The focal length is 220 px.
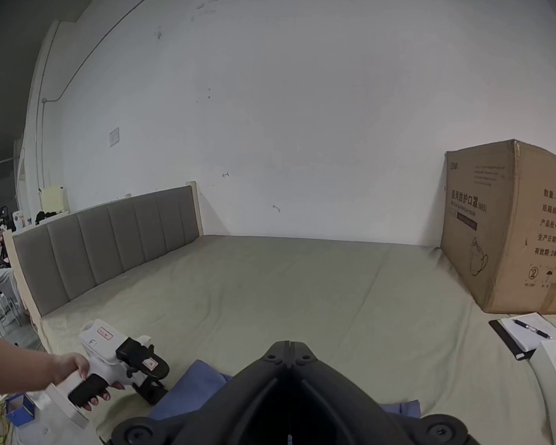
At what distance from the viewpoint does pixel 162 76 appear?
1.392 m

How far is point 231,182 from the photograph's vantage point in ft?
4.443

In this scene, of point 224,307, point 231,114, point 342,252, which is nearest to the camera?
point 224,307

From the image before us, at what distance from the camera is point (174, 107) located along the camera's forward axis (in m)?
1.405

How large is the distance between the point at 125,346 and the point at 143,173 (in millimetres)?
1792

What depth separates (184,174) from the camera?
1488 millimetres

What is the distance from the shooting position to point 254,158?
1.261 metres

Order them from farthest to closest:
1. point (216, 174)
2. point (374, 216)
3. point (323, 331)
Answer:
point (216, 174)
point (374, 216)
point (323, 331)

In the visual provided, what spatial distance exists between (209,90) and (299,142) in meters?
0.739

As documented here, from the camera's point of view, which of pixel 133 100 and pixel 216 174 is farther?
pixel 133 100

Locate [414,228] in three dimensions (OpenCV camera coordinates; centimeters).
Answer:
(70.7, 1.4, 99.7)

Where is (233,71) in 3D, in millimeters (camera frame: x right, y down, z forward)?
(-287, -964, 1180)

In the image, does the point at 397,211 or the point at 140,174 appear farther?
the point at 140,174

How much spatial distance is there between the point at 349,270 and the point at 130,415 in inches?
31.16

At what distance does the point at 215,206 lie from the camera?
1.441 metres

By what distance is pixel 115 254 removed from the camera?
34.66 inches

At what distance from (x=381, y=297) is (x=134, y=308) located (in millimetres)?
793

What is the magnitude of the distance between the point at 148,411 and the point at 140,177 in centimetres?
189.9

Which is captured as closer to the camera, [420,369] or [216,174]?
[420,369]

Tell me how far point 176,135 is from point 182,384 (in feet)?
5.228

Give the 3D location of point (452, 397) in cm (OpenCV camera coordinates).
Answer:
(31.2, 29.8, 21.6)

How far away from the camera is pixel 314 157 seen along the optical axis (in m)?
1.133

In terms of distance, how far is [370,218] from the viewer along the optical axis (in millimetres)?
1083
